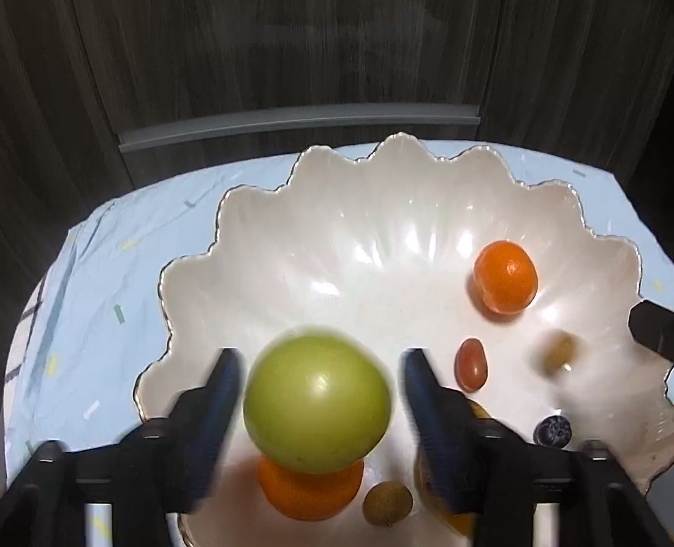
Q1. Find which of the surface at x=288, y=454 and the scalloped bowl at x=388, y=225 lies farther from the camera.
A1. I think the scalloped bowl at x=388, y=225.

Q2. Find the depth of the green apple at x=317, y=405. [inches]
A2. I'd estimate 3.7in.

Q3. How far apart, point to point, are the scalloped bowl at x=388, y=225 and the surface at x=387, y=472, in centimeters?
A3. roughly 15.6cm

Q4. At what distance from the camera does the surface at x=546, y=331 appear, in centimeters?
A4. That's 22.3cm.

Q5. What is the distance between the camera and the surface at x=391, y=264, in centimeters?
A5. I'd say 25.3cm.

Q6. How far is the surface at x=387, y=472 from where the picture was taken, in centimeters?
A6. Roughly 17.4cm from the viewpoint.

